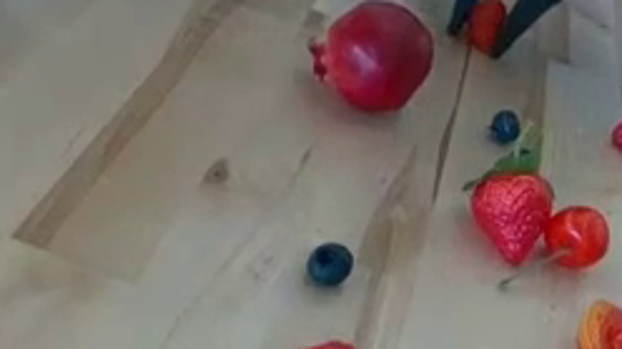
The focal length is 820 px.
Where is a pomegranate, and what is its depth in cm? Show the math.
Pixel: (374, 53)
Endpoints: (337, 18), (412, 92)
Size in the image = √((412 - 337)² + (92 - 18)²) = 105 px
Actual size ≈ 4.8 cm
Depth = focal length × actual size / size in the image = 820 × 4.8 / 105 = 37.5 cm
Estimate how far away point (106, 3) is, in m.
0.392
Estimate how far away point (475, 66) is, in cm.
43.9
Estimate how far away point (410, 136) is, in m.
0.380
